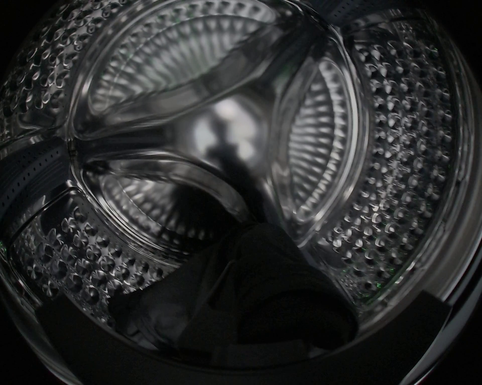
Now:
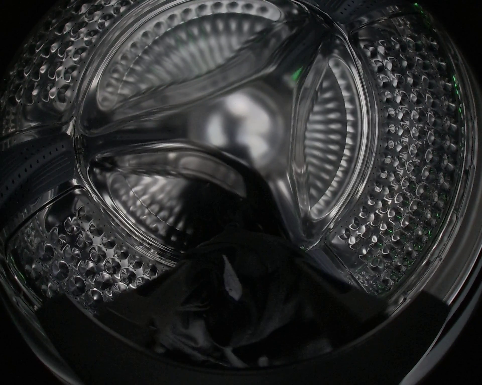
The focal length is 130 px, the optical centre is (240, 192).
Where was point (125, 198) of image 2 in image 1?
[118, 197]
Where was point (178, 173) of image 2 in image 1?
[168, 178]
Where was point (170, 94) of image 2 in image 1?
[162, 101]
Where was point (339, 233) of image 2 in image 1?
[324, 235]
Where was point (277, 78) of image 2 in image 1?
[264, 83]
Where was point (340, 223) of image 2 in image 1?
[326, 226]
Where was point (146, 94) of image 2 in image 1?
[138, 101]
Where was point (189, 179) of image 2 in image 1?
[178, 184]
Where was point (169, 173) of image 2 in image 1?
[159, 178]
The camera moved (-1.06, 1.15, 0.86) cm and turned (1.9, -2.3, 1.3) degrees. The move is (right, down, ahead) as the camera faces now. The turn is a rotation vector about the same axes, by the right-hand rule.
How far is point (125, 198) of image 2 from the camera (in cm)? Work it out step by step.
Match in image 1: (118, 197)
Lens distortion: too large to triangulate
Depth by eye ≈ 14.7 cm
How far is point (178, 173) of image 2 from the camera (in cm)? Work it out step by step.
Match in image 1: (168, 178)
Lens distortion: too large to triangulate
Depth by eye ≈ 14.3 cm
